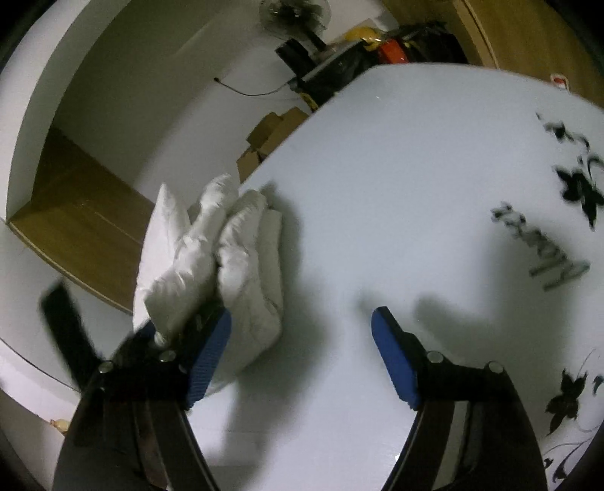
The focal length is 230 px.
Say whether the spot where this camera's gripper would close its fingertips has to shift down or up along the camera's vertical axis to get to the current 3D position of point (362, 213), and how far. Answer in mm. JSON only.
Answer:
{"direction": "up", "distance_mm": 76}

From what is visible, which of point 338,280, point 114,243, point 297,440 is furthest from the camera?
point 114,243

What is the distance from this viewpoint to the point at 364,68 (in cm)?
101.8

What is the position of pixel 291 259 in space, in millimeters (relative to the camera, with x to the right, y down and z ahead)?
(-16, 11, 278)

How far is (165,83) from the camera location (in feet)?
3.534

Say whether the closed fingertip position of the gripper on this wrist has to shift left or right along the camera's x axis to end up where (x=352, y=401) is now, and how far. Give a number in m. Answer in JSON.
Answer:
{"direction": "right", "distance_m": 0.033}

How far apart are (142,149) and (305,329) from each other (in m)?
1.857

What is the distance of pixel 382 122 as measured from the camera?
0.305 metres

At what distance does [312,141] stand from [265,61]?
133.7cm

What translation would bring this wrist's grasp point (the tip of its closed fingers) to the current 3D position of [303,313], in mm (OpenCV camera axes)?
(-3, 25, 91)

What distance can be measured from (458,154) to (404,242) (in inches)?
4.45

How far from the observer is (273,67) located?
4.040 feet

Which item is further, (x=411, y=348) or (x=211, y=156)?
(x=211, y=156)

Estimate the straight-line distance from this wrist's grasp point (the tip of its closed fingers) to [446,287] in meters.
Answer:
0.099

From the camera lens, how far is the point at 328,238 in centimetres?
25.3

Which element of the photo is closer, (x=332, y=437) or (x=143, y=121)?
(x=332, y=437)

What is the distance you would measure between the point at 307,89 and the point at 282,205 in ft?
3.662

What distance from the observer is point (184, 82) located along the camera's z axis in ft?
3.688

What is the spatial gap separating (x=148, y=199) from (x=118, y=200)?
33.0 centimetres

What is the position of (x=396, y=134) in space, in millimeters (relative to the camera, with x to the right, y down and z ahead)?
(122, -155, 265)

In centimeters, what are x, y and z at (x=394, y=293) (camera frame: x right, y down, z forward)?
(6.8, 3.3, 16.7)

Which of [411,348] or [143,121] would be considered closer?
[411,348]

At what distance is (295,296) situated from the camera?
0.793 ft

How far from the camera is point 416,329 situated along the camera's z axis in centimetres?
14.0

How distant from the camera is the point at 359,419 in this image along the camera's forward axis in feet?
0.423

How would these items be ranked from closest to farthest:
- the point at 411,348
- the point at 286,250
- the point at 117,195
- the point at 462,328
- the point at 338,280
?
the point at 411,348 < the point at 462,328 < the point at 338,280 < the point at 286,250 < the point at 117,195

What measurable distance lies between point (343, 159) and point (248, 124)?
1.454m
